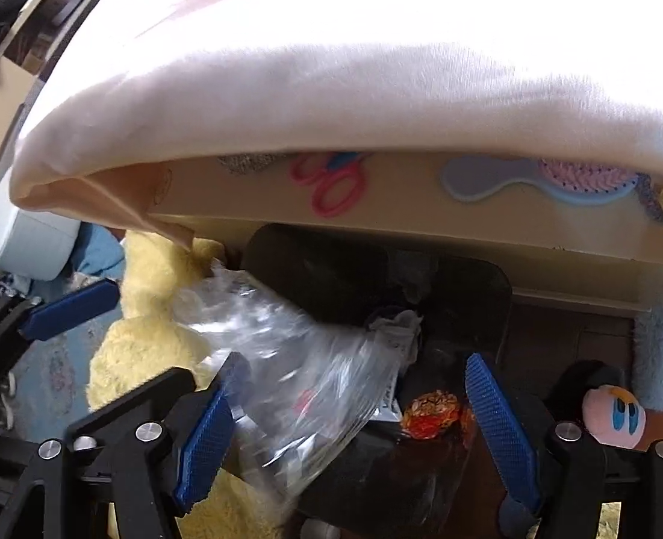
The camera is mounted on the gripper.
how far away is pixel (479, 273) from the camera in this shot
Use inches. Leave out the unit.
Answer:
8.3
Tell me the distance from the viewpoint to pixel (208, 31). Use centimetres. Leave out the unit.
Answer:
10.6
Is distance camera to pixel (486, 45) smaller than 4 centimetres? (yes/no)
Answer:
no
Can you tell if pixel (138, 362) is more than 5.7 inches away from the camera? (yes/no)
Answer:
yes
